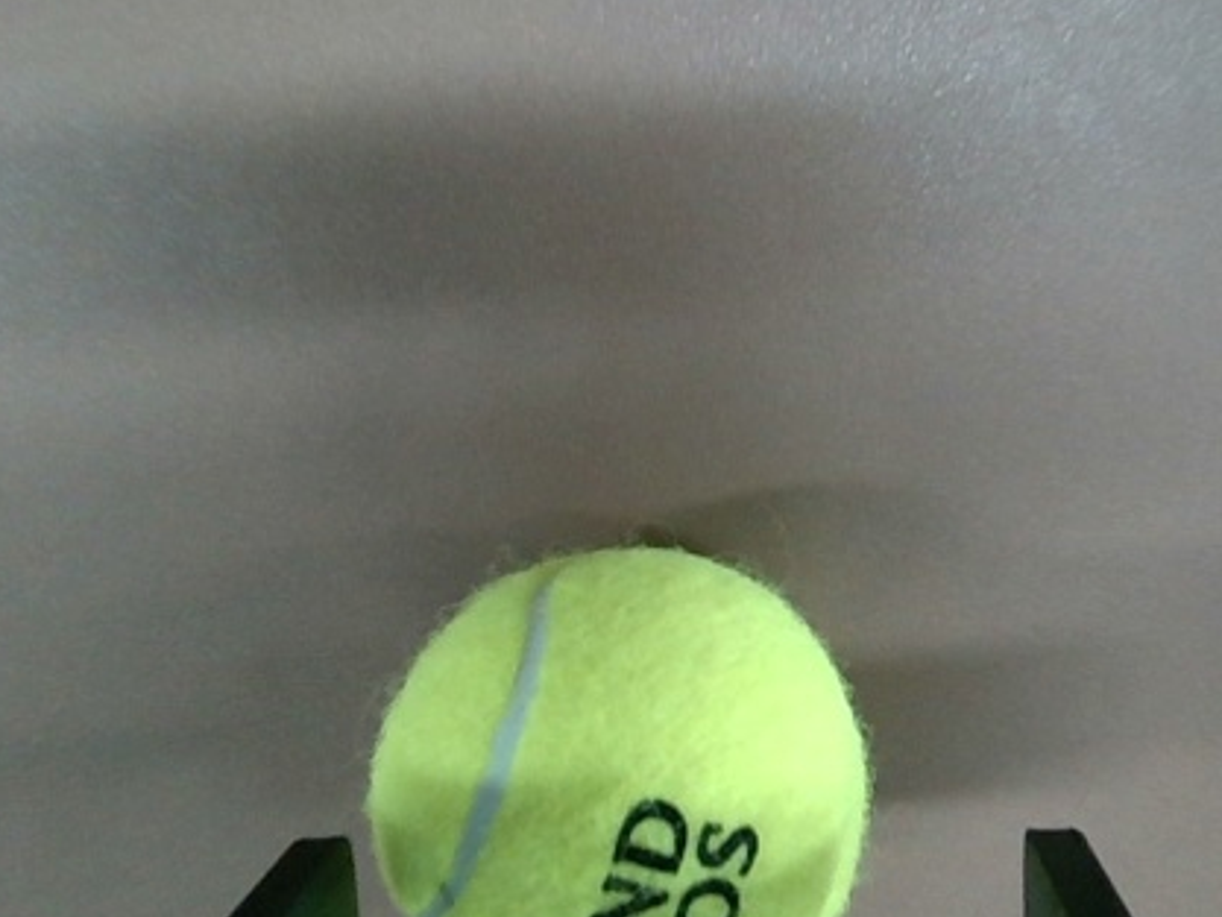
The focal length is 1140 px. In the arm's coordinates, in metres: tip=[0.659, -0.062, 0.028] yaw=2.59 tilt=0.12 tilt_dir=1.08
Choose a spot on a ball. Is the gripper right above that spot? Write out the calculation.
Ball: pixel (619, 780)
Going straight down, the gripper lands at: (690, 853)
Gap right in the image ≈ -0.006 m
Gap up in the image ≈ 0.027 m
Image right, in the arm's axes = (cos(yaw), sin(yaw)) = (cos(2.59), sin(2.59)) = (-0.852, 0.524)
Image up, in the arm's axes = (-sin(yaw), cos(yaw)) = (-0.524, -0.852)
Move = gap right × image right + gap up × image up = -0.006 × (-0.852, 0.524) + 0.027 × (-0.524, -0.852) = (-0.009, -0.026) m
Goal = tip + move = (0.659, -0.062) + (-0.009, -0.026) = (0.650, -0.088) m
Distance to move = √((-0.009)² + (-0.026)²) = 0.028 m
Lined up (within 0.02 m)? 0.028 ≥ 0.02, so no
